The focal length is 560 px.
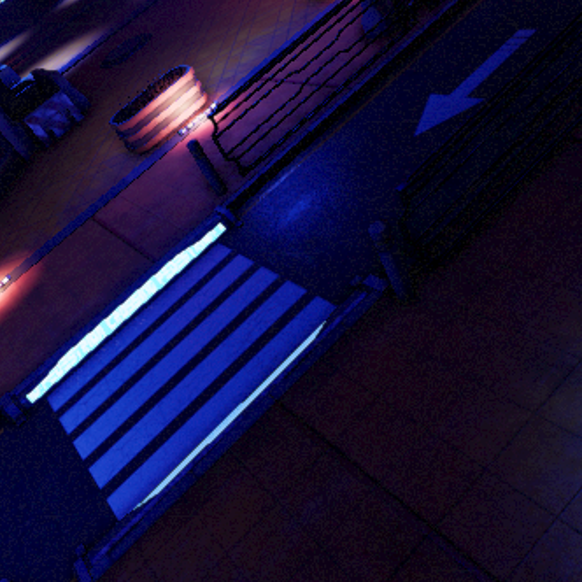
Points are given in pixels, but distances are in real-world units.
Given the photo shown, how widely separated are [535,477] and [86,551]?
5.00m

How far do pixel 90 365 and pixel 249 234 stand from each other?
11.1 feet

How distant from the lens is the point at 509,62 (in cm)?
975

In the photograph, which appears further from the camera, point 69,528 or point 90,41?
point 90,41

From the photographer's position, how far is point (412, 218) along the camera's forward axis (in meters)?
8.00

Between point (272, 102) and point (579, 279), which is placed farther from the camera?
point (272, 102)

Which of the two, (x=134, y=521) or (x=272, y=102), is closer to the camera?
(x=134, y=521)

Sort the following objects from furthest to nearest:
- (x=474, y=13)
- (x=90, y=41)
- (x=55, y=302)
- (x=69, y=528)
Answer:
1. (x=90, y=41)
2. (x=474, y=13)
3. (x=55, y=302)
4. (x=69, y=528)

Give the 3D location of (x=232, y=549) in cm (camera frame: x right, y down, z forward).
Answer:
(-58, 257, 527)

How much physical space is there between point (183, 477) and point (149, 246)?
5308mm

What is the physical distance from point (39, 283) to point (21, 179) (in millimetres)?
6546

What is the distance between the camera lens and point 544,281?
5.96 metres

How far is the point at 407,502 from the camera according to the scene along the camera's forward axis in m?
4.85

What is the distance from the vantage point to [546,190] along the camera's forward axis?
6.94 m

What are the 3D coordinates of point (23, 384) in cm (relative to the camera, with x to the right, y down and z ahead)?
(-435, 157, 906)

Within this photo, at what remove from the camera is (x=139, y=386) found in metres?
8.04

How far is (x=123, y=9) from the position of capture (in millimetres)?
27120

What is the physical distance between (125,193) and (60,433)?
243 inches

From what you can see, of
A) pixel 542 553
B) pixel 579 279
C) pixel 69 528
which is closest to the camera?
pixel 542 553

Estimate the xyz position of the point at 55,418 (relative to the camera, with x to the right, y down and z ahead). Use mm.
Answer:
(-3589, 1972, 8391)

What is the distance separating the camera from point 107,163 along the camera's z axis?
14375mm

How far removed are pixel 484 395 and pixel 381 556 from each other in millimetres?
1821

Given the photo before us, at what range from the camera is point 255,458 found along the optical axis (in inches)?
234
